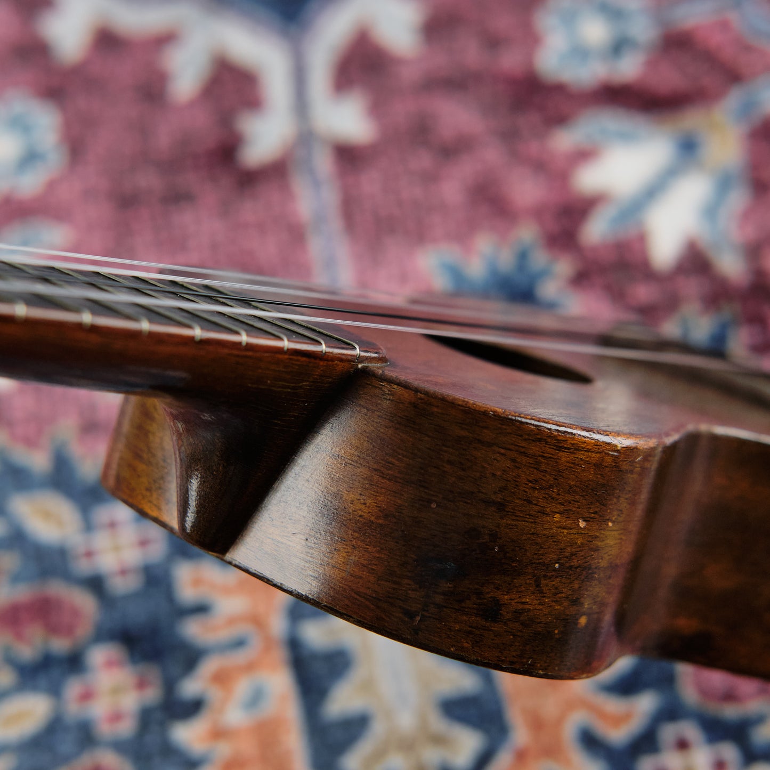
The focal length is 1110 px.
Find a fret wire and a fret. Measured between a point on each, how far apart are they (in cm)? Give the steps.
Fret wire: at (301, 324), depth ≈ 23.0 cm
Fret: at (240, 317), depth ≈ 22.0 cm
Difference across the image ≈ 1.1 cm
Depth difference = 23.0 - 22.0 = 1.0 cm
Distance = √(difference across the image² + depth difference²) = √(1.1² + 1.0²) = 1.5 cm
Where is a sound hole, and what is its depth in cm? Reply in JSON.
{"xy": [512, 359], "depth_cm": 30.1}
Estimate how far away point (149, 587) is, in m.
0.374
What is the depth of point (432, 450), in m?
0.233
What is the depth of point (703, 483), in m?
0.275
